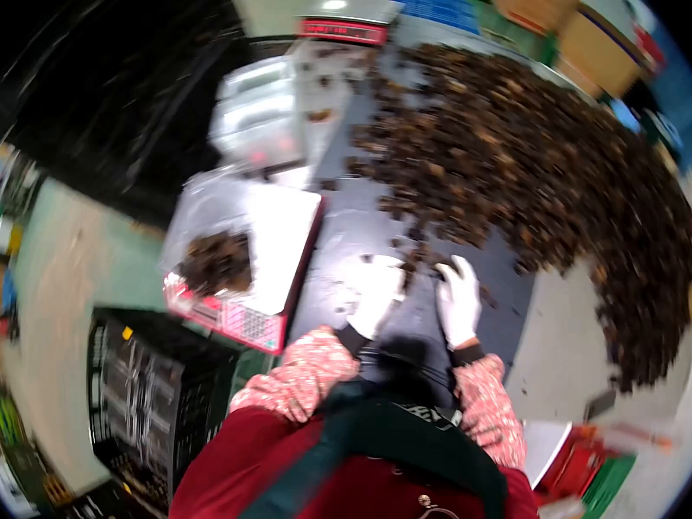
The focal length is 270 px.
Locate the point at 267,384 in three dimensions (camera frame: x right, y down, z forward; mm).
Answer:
(-113, 180, 340)

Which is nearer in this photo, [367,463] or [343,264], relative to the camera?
[367,463]

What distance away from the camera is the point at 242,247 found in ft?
1.326

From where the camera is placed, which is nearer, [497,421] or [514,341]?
[497,421]

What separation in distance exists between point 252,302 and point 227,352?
1.044 feet

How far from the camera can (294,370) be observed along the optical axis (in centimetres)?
36.1

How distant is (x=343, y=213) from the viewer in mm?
557

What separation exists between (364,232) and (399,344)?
238 mm

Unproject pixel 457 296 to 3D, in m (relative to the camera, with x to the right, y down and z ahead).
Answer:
(0.201, 0.064, 0.443)

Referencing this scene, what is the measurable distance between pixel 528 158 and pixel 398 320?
518 mm

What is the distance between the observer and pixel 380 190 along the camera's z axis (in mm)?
558

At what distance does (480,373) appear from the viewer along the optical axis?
368mm

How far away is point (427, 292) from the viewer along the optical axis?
0.505 m

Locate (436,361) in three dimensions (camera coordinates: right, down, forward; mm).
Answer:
(179, 198, 471)

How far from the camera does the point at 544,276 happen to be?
19.42 inches

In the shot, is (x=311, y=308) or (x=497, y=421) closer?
(x=497, y=421)

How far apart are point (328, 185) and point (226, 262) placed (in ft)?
0.928

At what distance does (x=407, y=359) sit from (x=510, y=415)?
0.232m

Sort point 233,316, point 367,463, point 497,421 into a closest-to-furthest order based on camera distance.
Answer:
point 367,463 → point 497,421 → point 233,316

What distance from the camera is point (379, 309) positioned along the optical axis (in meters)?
0.403

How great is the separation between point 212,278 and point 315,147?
383mm

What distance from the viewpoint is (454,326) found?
17.10 inches

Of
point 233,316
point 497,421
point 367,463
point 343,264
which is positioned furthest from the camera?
point 343,264
